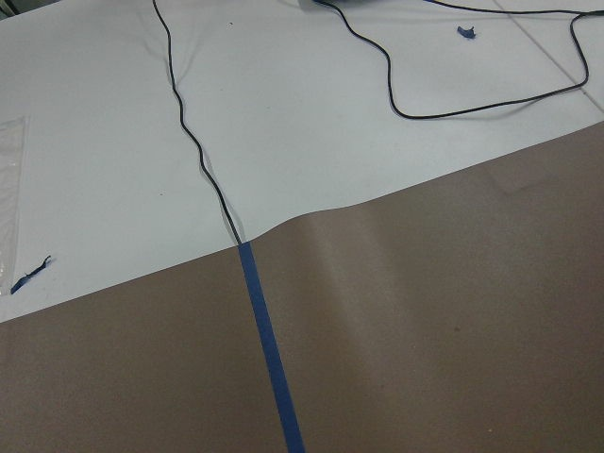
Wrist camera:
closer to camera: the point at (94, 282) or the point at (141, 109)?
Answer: the point at (94, 282)
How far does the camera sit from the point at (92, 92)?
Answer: 64.3cm
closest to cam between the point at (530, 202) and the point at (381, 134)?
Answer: the point at (530, 202)
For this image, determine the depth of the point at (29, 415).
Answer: 30.0cm
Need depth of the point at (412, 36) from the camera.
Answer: 60.2cm
